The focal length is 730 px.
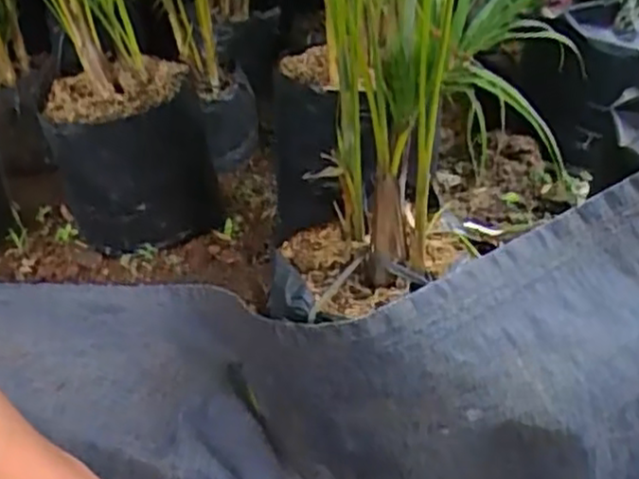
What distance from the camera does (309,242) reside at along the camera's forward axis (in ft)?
1.959

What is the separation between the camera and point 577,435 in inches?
20.35

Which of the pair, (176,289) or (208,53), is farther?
(208,53)

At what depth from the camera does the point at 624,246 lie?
561mm

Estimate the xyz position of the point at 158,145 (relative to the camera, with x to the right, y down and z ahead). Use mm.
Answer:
(-207, -121, 938)

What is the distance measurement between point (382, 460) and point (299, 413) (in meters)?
0.088

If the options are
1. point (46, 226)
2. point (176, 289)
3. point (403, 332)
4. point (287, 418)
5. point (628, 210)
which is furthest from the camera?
point (46, 226)

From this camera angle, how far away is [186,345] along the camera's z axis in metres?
0.764

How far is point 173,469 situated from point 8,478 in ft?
1.055

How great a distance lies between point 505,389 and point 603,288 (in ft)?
0.389

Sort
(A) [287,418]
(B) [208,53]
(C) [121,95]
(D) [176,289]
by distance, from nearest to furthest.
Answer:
(A) [287,418] → (D) [176,289] → (C) [121,95] → (B) [208,53]

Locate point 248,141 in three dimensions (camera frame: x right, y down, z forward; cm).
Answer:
(-13.4, -18.5, 138.0)

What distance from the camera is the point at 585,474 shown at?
1.743 feet

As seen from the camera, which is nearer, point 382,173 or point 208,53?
point 382,173

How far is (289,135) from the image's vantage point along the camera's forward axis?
877mm

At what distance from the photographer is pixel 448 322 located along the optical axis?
50.5 centimetres

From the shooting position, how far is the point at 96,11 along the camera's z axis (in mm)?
950

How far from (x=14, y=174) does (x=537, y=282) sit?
1.129 metres

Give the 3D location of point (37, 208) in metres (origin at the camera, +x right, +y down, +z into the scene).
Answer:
(-0.490, -0.053, 1.258)

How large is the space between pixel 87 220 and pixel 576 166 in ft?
2.252

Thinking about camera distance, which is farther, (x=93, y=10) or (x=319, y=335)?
(x=93, y=10)

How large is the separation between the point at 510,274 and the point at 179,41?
1058 millimetres

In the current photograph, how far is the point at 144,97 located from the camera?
0.921 metres
